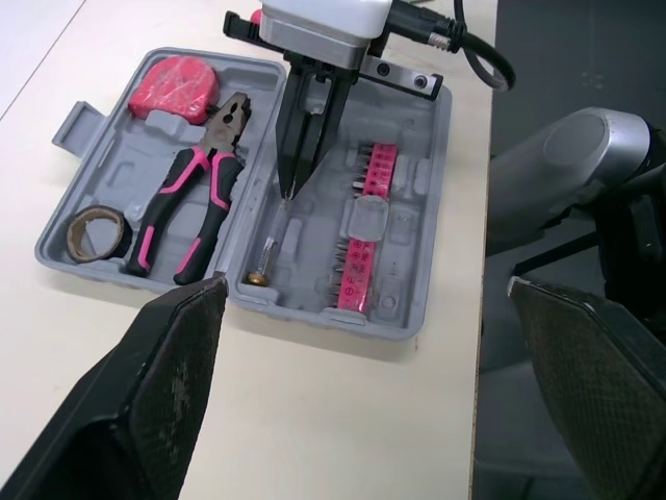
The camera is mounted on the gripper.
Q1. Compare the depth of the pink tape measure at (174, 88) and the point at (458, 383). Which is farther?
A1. The pink tape measure at (174, 88)

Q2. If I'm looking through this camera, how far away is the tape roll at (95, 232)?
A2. 27.1 cm

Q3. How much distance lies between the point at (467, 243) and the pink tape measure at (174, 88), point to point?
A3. 24.6 cm

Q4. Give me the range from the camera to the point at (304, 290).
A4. 25.3 cm

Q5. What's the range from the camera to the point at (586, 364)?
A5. 7.2 cm

